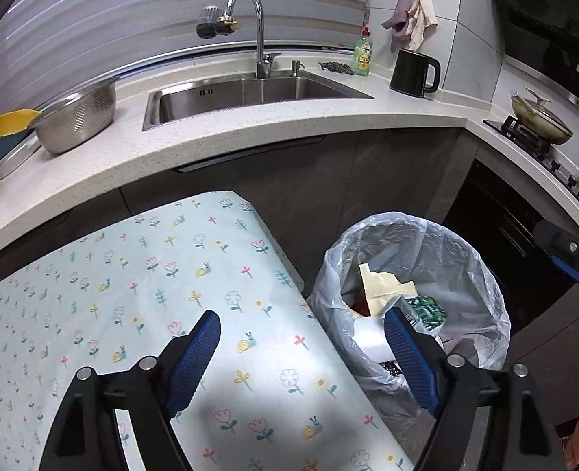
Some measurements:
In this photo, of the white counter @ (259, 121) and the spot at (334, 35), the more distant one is the spot at (334, 35).
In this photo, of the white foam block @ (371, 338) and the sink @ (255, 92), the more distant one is the sink.
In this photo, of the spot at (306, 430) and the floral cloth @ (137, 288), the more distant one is the floral cloth @ (137, 288).
